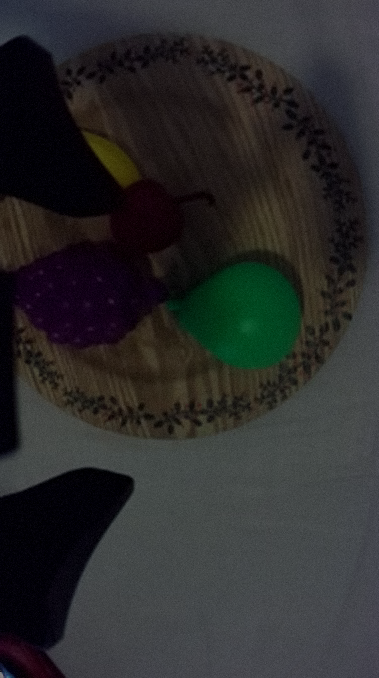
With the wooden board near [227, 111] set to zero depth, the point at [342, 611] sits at 143 millimetres.
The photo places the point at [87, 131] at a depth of 268 millimetres.
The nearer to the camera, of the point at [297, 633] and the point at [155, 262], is the point at [155, 262].
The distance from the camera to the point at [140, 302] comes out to 264 millimetres.
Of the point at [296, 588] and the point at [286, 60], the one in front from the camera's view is the point at [286, 60].
